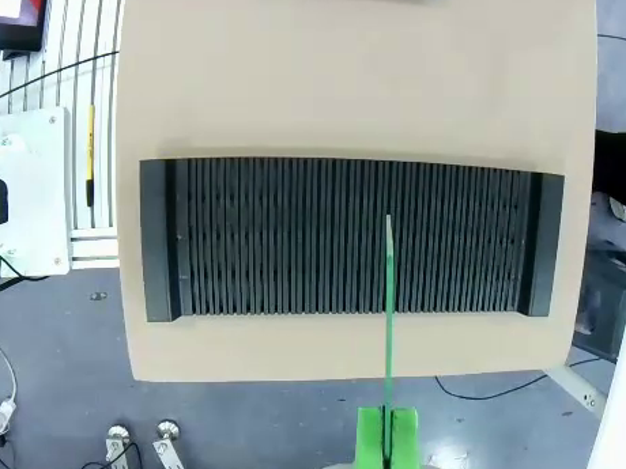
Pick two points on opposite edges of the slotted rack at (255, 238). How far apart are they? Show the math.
Real size ~ 17.8 cm
Edges: (353, 159), (353, 313)
Size in the image = 313 - 159 = 154 px
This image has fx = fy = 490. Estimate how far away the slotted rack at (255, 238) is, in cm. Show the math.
Depth = focal length * real size / size in the image = 490 * 17.8 / 154 = 56.6 cm
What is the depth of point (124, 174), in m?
0.49
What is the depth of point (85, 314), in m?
1.36
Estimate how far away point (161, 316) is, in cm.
50.1
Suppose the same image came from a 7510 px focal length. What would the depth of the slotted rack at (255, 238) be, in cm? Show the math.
Depth = focal length * real size / size in the image = 7510 * 17.8 / 154 = 868.0 cm
